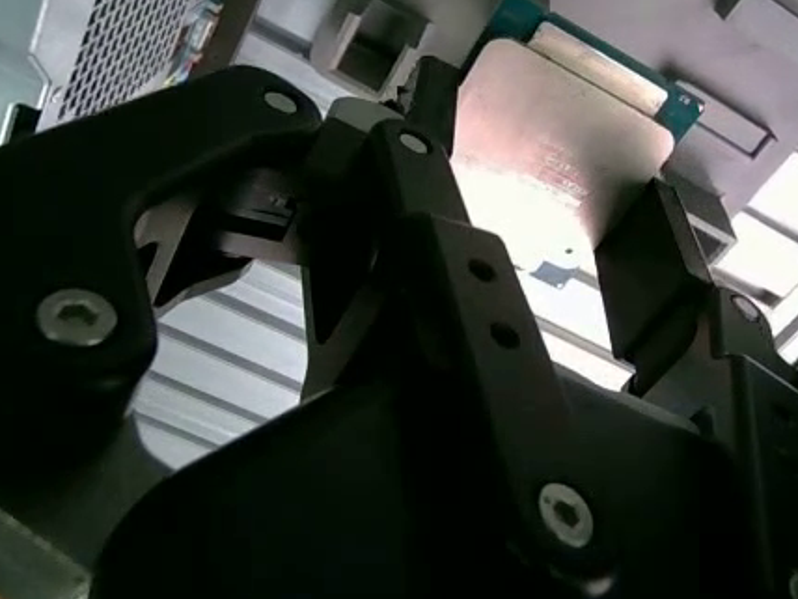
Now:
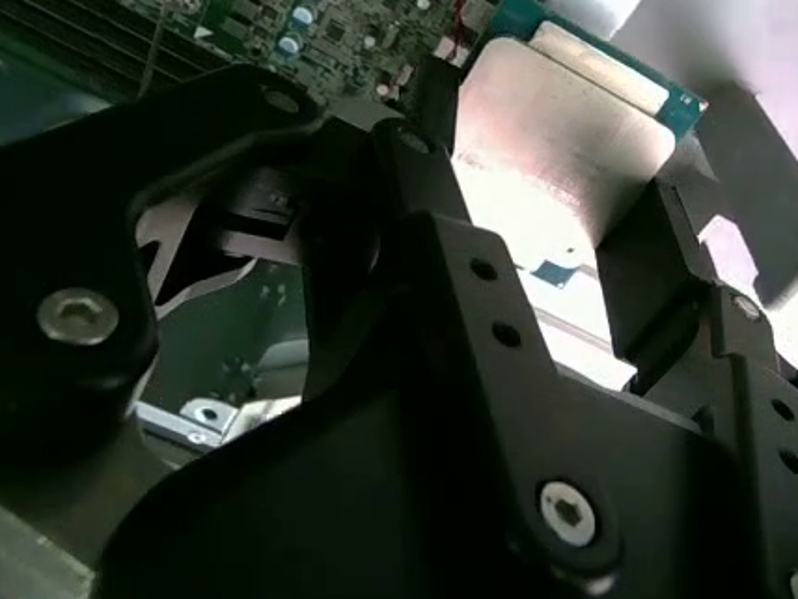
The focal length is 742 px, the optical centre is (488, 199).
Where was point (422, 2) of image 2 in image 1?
out of view
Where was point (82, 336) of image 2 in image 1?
on the gripper
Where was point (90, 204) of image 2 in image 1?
on the gripper
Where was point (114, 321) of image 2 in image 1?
on the gripper
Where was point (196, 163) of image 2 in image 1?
on the gripper
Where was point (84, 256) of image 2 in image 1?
on the gripper
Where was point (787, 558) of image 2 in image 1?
on the gripper
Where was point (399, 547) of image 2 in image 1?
on the gripper
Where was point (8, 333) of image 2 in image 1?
on the gripper
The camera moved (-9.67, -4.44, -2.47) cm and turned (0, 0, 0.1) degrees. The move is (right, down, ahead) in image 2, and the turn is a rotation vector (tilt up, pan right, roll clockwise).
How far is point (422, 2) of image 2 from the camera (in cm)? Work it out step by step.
Same point in image 1: out of view, so can't triangulate
Depth ~ 30.7 cm
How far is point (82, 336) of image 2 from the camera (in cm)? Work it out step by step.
Same point in image 1: it moves with the camera, so can't triangulate
Depth ~ 6.4 cm
